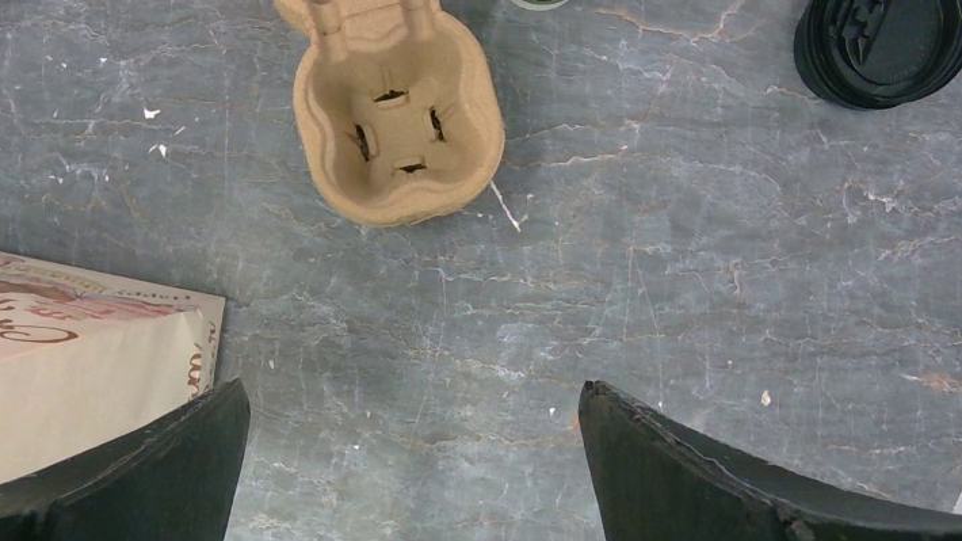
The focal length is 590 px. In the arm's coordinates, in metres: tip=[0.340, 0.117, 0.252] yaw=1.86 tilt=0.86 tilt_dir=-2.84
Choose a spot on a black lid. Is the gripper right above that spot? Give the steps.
Black lid: at (882, 48)
Where the gripper would land: (420, 341)
Error right in the picture ≈ 0.281 m
Error up in the picture ≈ 0.179 m
Picture right, in the arm's axes = (cos(yaw), sin(yaw)) = (cos(1.86), sin(1.86)) = (-0.285, 0.958)
Picture up, in the arm's axes = (-sin(yaw), cos(yaw)) = (-0.958, -0.285)
Move = error right × picture right + error up × picture up = 0.281 × (-0.285, 0.958) + 0.179 × (-0.958, -0.285) = (-0.252, 0.218) m
Target = tip + move = (0.340, 0.117) + (-0.252, 0.218) = (0.088, 0.335) m
Distance to move = √((-0.252)² + 0.218²) = 0.333 m
Lined up (within 0.02 m)? 0.333 ≥ 0.02, so no
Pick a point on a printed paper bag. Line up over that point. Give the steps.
Printed paper bag: at (21, 358)
Where the gripper would land: (420, 341)
Error right in the picture ≈ -0.124 m
Error up in the picture ≈ 0.005 m (measured in the arm's xy plane; from this camera angle, the point appears below the landing spot)
Picture right, in the arm's axes = (cos(yaw), sin(yaw)) = (cos(1.86), sin(1.86)) = (-0.285, 0.958)
Picture up, in the arm's axes = (-sin(yaw), cos(yaw)) = (-0.958, -0.285)
Move = error right × picture right + error up × picture up = -0.124 × (-0.285, 0.958) + 0.005 × (-0.958, -0.285) = (0.031, -0.120) m
Target = tip + move = (0.340, 0.117) + (0.031, -0.120) = (0.371, -0.003) m
Distance to move = √(0.031² + (-0.120)²) = 0.124 m
Already lined up (within 0.02 m)? 0.124 ≥ 0.02, so no
